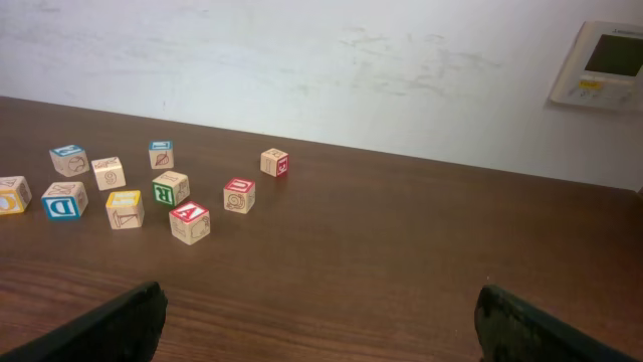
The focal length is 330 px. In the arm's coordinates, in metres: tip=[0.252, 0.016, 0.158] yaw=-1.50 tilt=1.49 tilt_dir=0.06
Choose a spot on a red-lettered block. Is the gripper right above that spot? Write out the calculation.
Red-lettered block: pixel (239, 195)
Where the gripper would land: below the image
Offset right in the image ≈ -0.083 m
Offset up in the image ≈ 0.270 m
Image right, in the arm's axes = (cos(yaw), sin(yaw)) = (cos(-1.50), sin(-1.50)) = (0.071, -0.997)
Image up, in the arm's axes = (-sin(yaw), cos(yaw)) = (0.997, 0.071)
Move = offset right × image right + offset up × image up = -0.083 × (0.071, -0.997) + 0.270 × (0.997, 0.071) = (0.263, 0.102) m
Goal = tip + move = (0.252, 0.016) + (0.263, 0.102) = (0.515, 0.118) m
Distance to move = √(0.263² + 0.102²) = 0.282 m
Lined up (within 0.02 m)? 0.282 ≥ 0.02, so no
